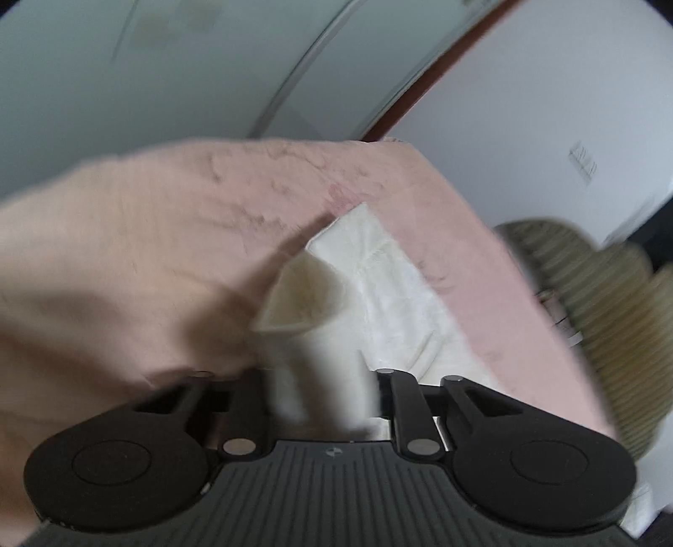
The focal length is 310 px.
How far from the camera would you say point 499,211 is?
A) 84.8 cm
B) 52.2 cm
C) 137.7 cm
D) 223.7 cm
C

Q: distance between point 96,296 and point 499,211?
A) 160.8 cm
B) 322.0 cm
A

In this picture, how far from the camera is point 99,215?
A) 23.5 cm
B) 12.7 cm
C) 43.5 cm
B

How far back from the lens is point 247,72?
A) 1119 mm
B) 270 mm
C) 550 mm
C

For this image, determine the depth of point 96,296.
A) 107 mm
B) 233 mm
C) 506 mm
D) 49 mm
A

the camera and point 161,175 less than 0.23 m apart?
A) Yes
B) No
A

